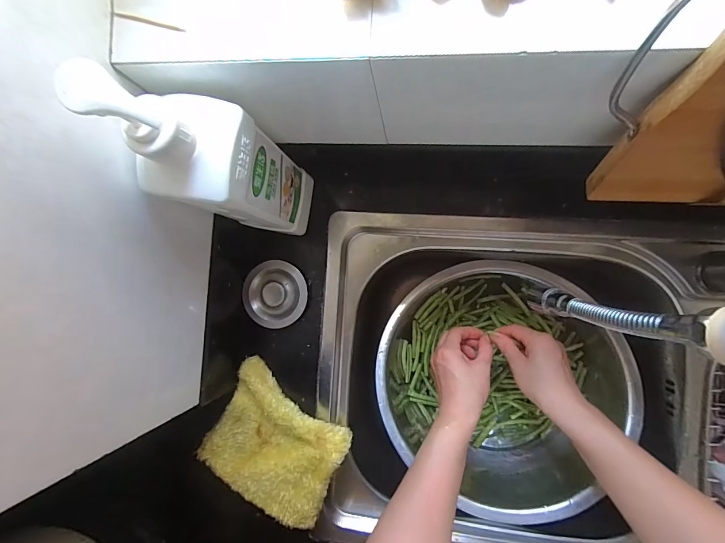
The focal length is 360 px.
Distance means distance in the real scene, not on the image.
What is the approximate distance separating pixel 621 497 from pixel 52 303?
483 millimetres

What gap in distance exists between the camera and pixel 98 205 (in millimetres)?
253

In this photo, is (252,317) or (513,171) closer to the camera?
(513,171)

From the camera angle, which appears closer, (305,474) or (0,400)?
(0,400)

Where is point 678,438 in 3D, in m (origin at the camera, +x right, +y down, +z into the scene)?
(0.369, 0.195, 0.419)

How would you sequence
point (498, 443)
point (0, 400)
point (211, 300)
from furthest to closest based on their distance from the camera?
point (498, 443), point (211, 300), point (0, 400)

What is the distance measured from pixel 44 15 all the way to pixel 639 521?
1.892 feet

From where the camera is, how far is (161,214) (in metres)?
0.31

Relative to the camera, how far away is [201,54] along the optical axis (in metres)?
0.24

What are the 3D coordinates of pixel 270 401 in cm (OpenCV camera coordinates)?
(-11.2, 15.7, 43.3)

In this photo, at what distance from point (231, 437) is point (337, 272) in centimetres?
24.9

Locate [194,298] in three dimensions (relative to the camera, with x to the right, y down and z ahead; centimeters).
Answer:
(-17.3, 2.8, 36.7)

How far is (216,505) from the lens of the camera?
519mm

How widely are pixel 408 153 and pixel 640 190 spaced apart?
0.758 ft

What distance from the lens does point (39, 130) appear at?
0.21 meters

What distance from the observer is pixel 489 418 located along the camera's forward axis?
0.54m

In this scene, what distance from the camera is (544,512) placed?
431mm

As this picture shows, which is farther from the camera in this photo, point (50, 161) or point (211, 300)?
point (211, 300)

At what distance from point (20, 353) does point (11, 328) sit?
0.02 meters

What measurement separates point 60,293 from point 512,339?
0.43 m

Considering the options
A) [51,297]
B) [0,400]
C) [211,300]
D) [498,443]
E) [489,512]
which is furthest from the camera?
[498,443]

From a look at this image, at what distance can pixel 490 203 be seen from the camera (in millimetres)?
436

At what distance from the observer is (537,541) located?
41.7 centimetres
